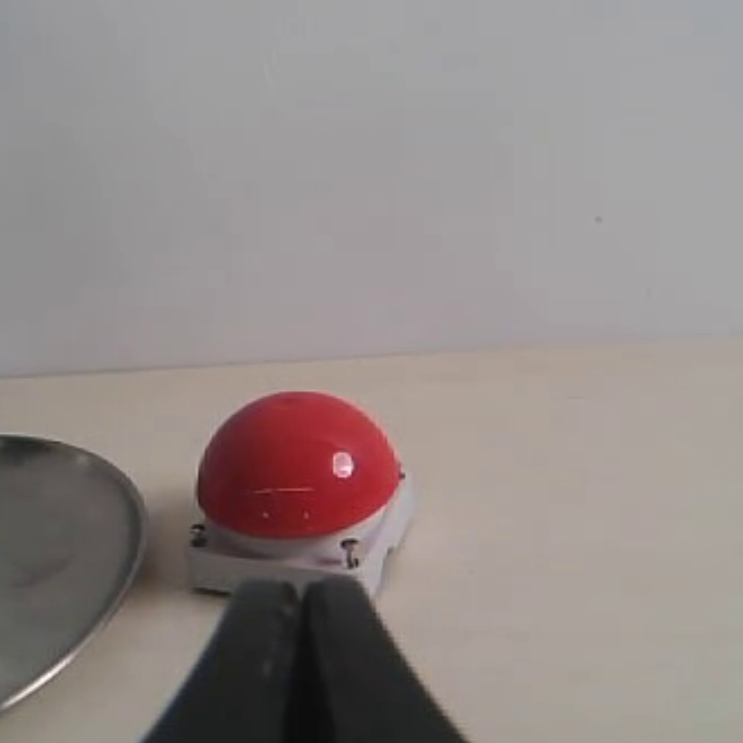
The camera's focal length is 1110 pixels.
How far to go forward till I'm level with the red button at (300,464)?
31.8 centimetres
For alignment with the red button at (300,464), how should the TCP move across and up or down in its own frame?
0.6 centimetres to the right / 13.5 centimetres down
